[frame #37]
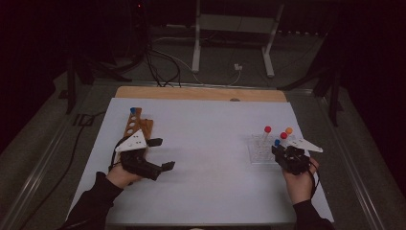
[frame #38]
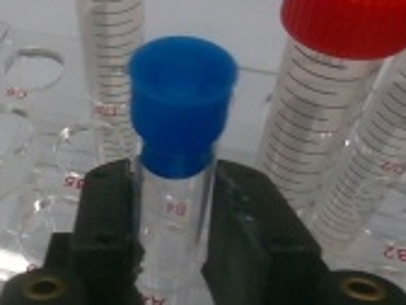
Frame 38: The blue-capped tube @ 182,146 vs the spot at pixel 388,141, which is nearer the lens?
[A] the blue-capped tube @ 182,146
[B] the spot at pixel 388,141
[A] the blue-capped tube @ 182,146

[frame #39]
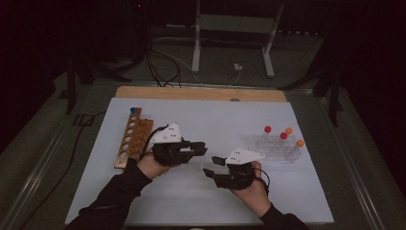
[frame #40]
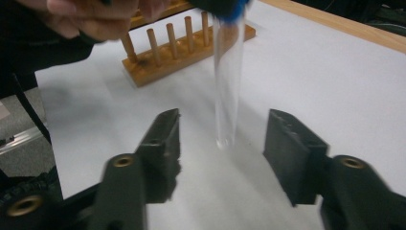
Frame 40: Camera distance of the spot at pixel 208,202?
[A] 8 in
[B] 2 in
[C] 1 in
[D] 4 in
[A] 8 in

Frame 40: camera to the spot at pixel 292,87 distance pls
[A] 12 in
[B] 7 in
[A] 12 in

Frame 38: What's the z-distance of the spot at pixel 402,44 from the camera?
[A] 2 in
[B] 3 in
[B] 3 in

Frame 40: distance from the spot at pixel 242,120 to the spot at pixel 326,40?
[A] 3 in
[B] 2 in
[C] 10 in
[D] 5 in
[C] 10 in

